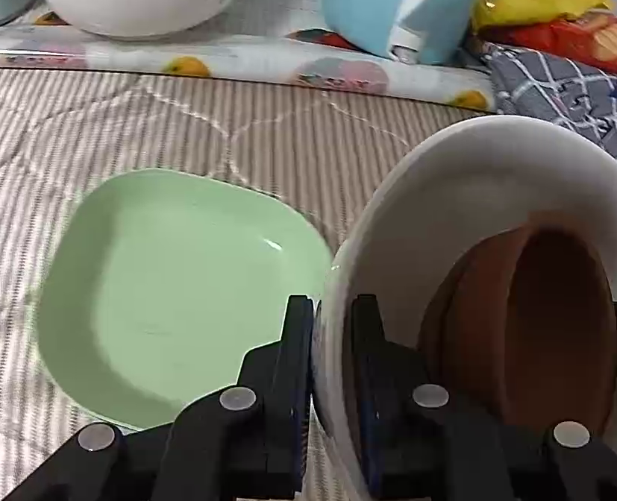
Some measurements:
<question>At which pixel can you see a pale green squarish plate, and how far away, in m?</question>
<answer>(181, 293), 0.239m</answer>
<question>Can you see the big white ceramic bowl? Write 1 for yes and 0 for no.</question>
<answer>1</answer>
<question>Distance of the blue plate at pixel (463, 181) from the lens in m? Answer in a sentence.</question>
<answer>I don't see a blue plate.</answer>
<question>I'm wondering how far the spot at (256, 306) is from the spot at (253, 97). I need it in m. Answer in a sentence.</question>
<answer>The distance of the spot at (253, 97) from the spot at (256, 306) is about 0.178m.</answer>
